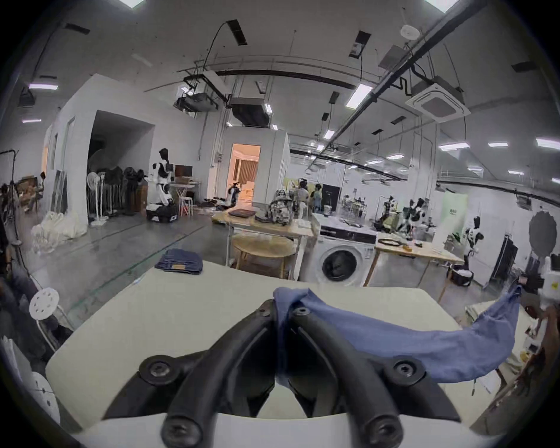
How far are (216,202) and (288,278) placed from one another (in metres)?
2.423

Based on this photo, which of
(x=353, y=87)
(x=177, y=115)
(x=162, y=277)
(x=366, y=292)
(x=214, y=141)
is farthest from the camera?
(x=214, y=141)

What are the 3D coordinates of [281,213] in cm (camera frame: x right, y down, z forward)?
(1.7, -9.9, 164.5)

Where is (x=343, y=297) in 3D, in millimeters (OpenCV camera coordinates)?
(382, 441, 904)

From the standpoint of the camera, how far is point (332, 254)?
1.520 metres

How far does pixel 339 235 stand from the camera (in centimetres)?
144.4

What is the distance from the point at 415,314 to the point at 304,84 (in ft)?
24.226

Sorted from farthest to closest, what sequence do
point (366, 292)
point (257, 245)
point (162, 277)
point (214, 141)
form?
point (214, 141)
point (257, 245)
point (366, 292)
point (162, 277)

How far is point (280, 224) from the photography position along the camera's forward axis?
1.653 metres

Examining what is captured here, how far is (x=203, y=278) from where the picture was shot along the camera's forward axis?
840mm

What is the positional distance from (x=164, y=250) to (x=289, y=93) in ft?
24.612

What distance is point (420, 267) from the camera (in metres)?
2.945

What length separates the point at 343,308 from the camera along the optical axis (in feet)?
2.644

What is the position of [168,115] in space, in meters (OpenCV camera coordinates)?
(-3.227, -3.165, 3.524)

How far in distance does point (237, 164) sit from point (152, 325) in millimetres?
6720

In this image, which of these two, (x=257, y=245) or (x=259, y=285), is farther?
(x=257, y=245)

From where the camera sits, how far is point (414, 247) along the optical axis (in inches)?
65.89

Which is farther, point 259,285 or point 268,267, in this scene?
point 268,267

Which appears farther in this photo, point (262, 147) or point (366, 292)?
point (262, 147)

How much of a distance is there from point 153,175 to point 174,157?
2079mm

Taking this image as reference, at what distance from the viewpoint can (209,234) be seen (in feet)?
9.892

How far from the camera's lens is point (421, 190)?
496.4 cm

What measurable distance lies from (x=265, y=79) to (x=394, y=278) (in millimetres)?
7649
